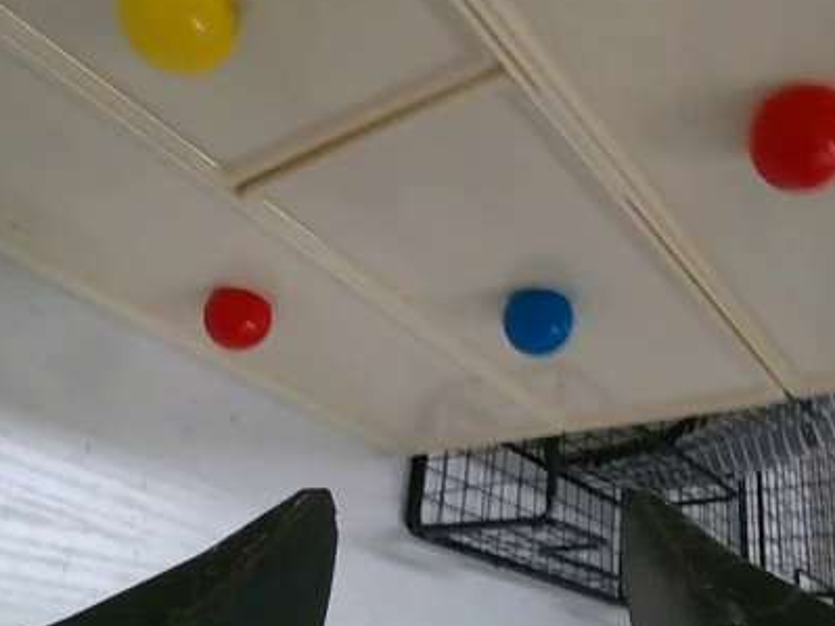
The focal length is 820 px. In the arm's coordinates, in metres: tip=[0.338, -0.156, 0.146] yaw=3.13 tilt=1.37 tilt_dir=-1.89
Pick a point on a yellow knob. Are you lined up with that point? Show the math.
Yellow knob: at (174, 5)
Spot straight below the gripper: (71, 566)
Error right in the picture ≈ -0.061 m (measured parallel to the ground, though from here the point appears right of the landing spot)
Error up in the picture ≈ 0.075 m
Picture right, in the arm's axes = (cos(yaw), sin(yaw)) = (cos(3.13), sin(3.13)) = (-1.000, 0.012)
Picture up, in the arm's axes = (-sin(yaw), cos(yaw)) = (-0.012, -1.000)
Move = error right × picture right + error up × picture up = -0.061 × (-1.000, 0.012) + 0.075 × (-0.012, -1.000) = (0.060, -0.076) m
Goal = tip + move = (0.338, -0.156) + (0.060, -0.076) = (0.398, -0.232) m
Length of the move = √(0.060² + (-0.076)²) = 0.097 m
Lined up (within 0.02 m)? 0.097 ≥ 0.02, so no
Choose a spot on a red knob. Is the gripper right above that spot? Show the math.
Red knob: at (802, 130)
Spot straight below the gripper: (71, 566)
Error right in the picture ≈ 0.013 m
Error up in the picture ≈ 0.061 m
Picture right, in the arm's axes = (cos(yaw), sin(yaw)) = (cos(3.13), sin(3.13)) = (-1.000, 0.012)
Picture up, in the arm's axes = (-sin(yaw), cos(yaw)) = (-0.012, -1.000)
Move = error right × picture right + error up × picture up = 0.013 × (-1.000, 0.012) + 0.061 × (-0.012, -1.000) = (-0.014, -0.061) m
Goal = tip + move = (0.338, -0.156) + (-0.014, -0.061) = (0.324, -0.217) m
Length of the move = √((-0.014)² + (-0.061)²) = 0.063 m
Lined up (within 0.02 m)? 0.063 ≥ 0.02, so no
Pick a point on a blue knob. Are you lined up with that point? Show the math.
Blue knob: at (536, 319)
Spot straight below the gripper: (71, 566)
Error right in the picture ≈ 0.049 m
Error up in the picture ≈ 0.060 m
Picture right, in the arm's axes = (cos(yaw), sin(yaw)) = (cos(3.13), sin(3.13)) = (-1.000, 0.012)
Picture up, in the arm's axes = (-sin(yaw), cos(yaw)) = (-0.012, -1.000)
Move = error right × picture right + error up × picture up = 0.049 × (-1.000, 0.012) + 0.060 × (-0.012, -1.000) = (-0.050, -0.059) m
Goal = tip + move = (0.338, -0.156) + (-0.050, -0.059) = (0.288, -0.215) m
Length of the move = √((-0.050)² + (-0.059)²) = 0.077 m
Lined up (within 0.02 m)? 0.077 ≥ 0.02, so no
